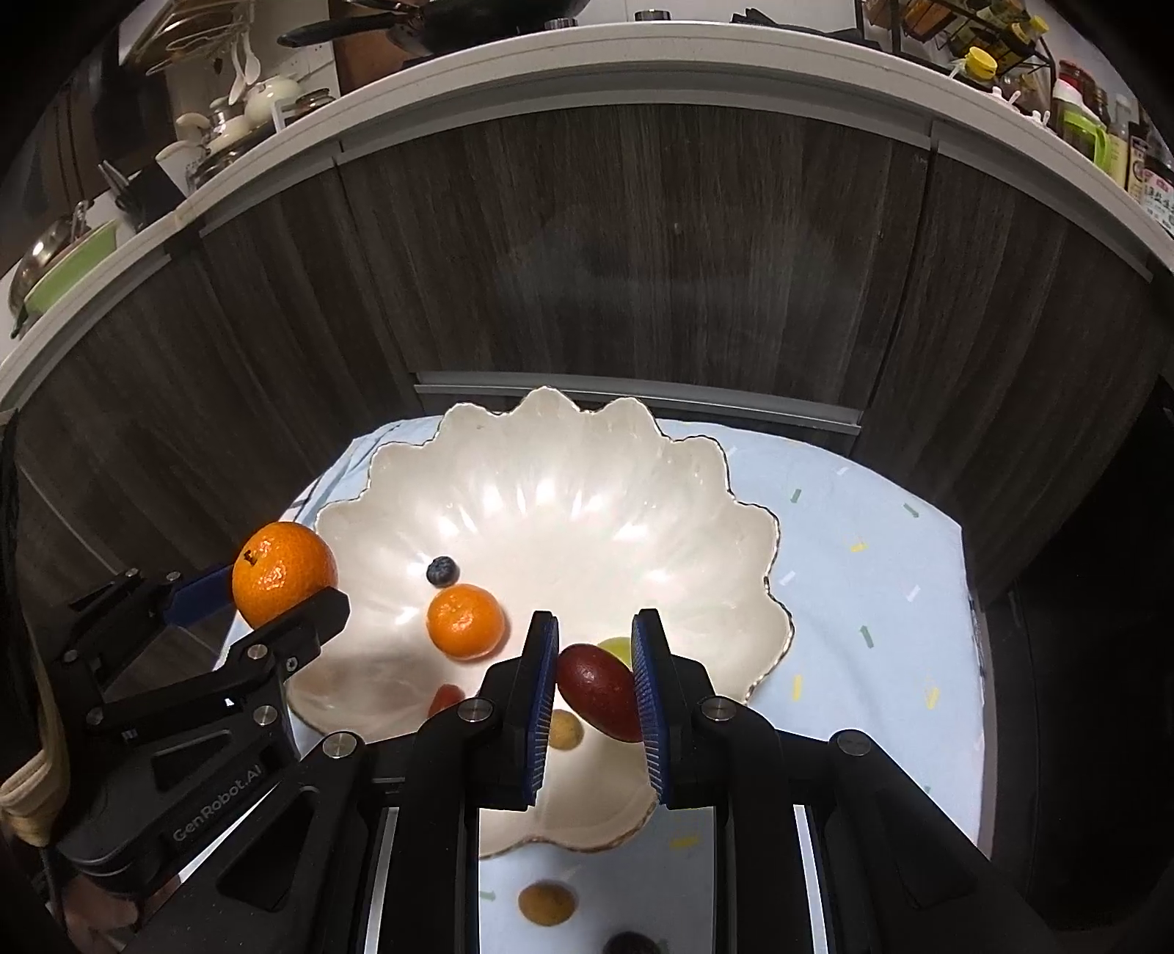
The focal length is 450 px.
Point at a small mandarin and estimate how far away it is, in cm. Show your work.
Position in the image: (467, 621)
Opposite edges: (451, 586), (481, 660)
Size in the image = sqrt((481 - 451)**2 + (660 - 586)**2) = 80 px
True size ~ 4.6 cm
Depth = focal length * true size / size in the image = 450 * 4.6 / 80 = 25.9 cm
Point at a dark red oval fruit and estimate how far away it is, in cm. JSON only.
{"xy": [599, 690], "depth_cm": 10.5}
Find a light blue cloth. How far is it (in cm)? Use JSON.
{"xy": [881, 558], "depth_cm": 27.3}
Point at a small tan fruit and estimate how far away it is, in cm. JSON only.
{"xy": [566, 731], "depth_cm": 21.2}
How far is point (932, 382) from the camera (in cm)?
38.2
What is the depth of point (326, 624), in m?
0.14
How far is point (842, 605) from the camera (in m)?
0.26
